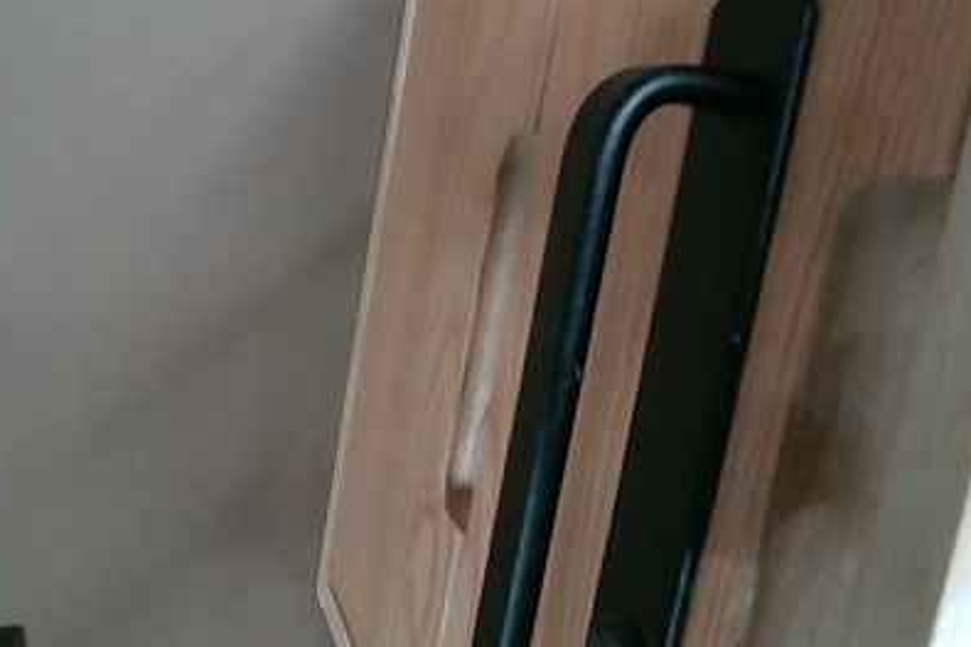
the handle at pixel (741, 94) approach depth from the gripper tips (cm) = 2
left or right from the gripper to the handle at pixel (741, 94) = right
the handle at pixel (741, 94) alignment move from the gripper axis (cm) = right by 8, then up by 8
